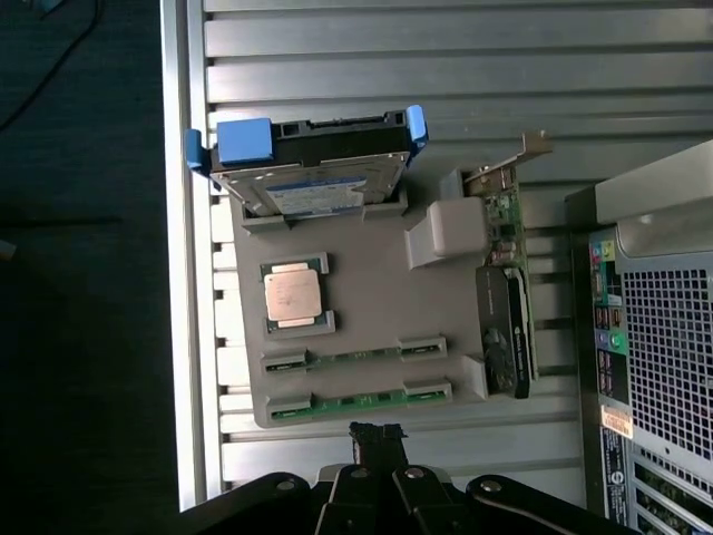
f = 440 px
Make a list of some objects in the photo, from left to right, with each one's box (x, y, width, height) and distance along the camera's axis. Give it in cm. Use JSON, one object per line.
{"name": "hard drive", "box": [187, 106, 241, 114], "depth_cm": 22.3}
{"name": "gray plastic tray", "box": [232, 188, 252, 239], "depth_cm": 36.2}
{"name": "CPU processor", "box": [261, 253, 74, 86], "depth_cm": 34.7}
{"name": "green RAM stick", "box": [264, 337, 183, 36], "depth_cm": 34.6}
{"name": "green RAM stick", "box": [271, 386, 179, 34], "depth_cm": 34.5}
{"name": "hard drive", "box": [476, 266, 54, 133], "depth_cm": 29.9}
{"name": "silver computer case", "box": [593, 142, 120, 392], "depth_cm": 28.1}

